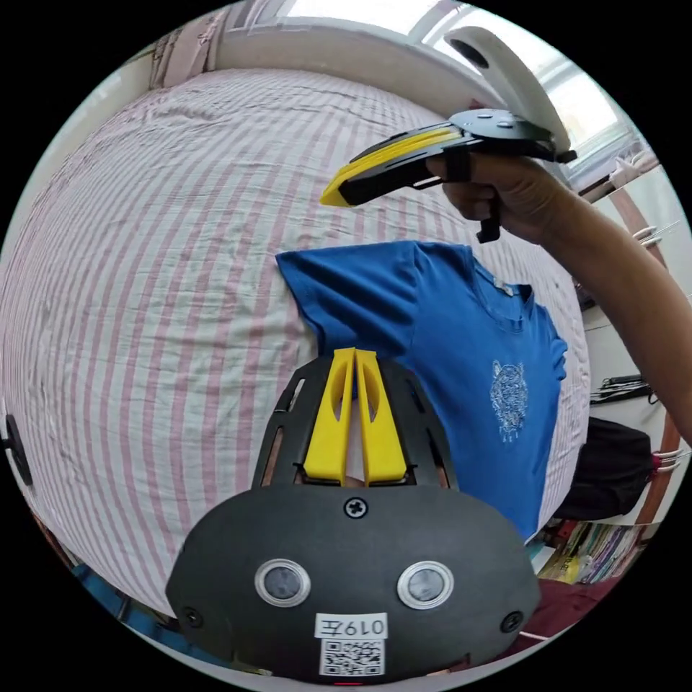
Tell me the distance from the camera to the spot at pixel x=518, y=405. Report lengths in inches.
11.9 inches.
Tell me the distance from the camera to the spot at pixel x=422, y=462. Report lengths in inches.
2.5 inches.
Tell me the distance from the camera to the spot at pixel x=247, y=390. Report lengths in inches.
7.6 inches.
